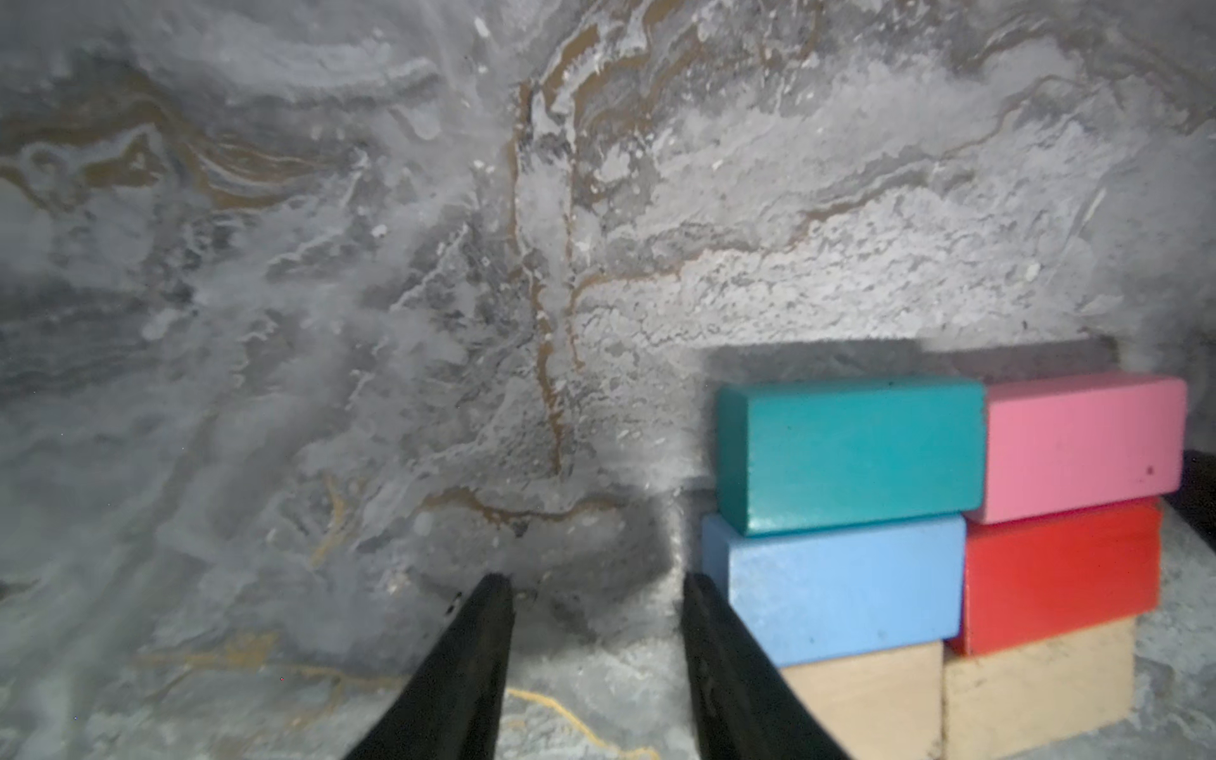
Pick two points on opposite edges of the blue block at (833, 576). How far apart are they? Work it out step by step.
True size ≈ 2.9 cm
Opposite edges: (833, 529), (833, 657)
Apparent size = 657 − 529 = 128 px
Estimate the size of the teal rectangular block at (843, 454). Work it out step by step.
True size ≈ 6.2 cm
Opposite edges: (717, 462), (984, 447)
Apparent size = √((984 − 717)² + (462 − 447)²) = 267 px
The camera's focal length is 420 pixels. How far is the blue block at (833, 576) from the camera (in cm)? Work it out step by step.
Distance = focal length × true size ÷ apparent size = 420 × 2.9 ÷ 128 = 9.5 cm
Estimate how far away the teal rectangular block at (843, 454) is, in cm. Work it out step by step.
Distance = focal length × true size ÷ apparent size = 420 × 6.2 ÷ 267 = 9.8 cm
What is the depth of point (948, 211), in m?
0.109
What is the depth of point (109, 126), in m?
0.080
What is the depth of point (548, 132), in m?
0.092
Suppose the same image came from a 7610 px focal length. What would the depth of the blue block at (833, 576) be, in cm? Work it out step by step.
Distance = focal length × true size ÷ apparent size = 7610 × 2.9 ÷ 128 = 172.4 cm
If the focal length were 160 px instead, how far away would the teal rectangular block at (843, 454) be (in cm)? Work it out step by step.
Distance = focal length × true size ÷ apparent size = 160 × 6.2 ÷ 267 = 3.7 cm
